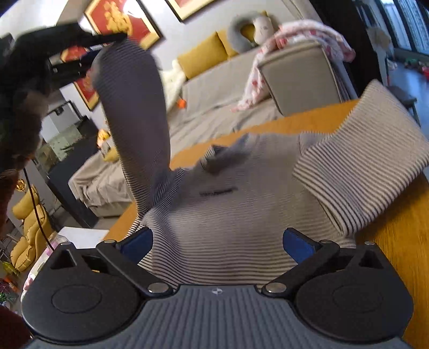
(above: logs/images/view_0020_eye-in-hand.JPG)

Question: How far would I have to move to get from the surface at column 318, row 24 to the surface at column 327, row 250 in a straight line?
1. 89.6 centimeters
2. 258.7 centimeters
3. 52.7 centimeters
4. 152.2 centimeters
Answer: 1.

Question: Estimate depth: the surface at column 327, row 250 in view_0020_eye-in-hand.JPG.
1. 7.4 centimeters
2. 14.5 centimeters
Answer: 1.

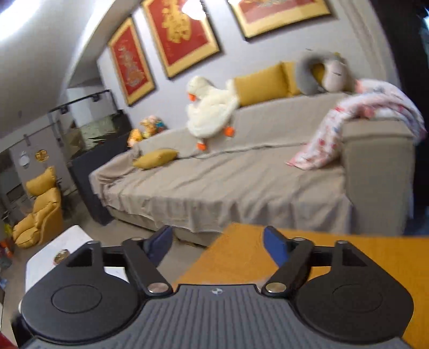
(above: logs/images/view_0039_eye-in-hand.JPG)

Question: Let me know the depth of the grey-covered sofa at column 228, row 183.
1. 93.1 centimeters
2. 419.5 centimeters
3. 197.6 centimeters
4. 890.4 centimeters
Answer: 1.

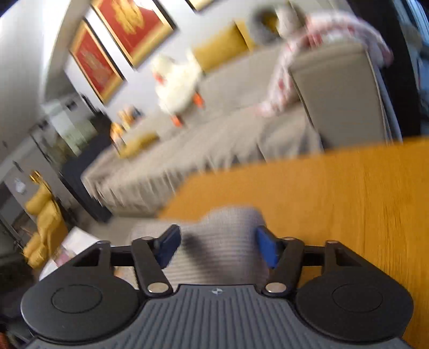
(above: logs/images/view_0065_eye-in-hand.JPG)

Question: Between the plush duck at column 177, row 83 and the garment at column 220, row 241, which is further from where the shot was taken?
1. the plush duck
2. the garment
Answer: 1.

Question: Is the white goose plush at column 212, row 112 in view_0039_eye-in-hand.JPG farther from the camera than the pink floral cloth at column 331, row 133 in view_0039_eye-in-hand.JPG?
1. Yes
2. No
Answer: 1.

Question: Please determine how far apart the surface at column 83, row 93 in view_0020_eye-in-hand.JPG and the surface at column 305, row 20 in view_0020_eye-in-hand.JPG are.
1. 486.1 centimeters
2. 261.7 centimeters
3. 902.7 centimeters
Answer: 2.

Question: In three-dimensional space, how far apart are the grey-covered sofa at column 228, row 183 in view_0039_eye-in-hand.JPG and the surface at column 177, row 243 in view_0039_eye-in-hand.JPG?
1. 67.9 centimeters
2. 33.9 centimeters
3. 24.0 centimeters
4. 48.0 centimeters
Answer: 1.

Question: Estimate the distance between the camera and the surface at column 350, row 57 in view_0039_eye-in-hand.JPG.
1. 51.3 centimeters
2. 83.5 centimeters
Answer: 2.

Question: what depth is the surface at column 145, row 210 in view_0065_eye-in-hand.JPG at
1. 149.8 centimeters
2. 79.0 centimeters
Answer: 1.

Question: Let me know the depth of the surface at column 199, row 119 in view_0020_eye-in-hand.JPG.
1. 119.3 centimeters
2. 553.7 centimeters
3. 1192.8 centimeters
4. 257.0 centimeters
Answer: 1.

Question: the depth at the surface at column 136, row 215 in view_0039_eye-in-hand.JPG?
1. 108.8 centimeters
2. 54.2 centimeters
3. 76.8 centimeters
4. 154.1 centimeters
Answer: 4.

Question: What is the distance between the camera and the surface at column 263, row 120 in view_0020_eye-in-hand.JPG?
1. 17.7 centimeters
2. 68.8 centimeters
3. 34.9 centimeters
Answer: 2.

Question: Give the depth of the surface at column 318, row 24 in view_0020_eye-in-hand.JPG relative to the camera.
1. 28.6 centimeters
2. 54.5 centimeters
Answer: 2.

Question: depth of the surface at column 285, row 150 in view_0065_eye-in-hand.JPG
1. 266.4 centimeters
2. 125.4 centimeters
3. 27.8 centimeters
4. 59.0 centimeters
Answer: 4.

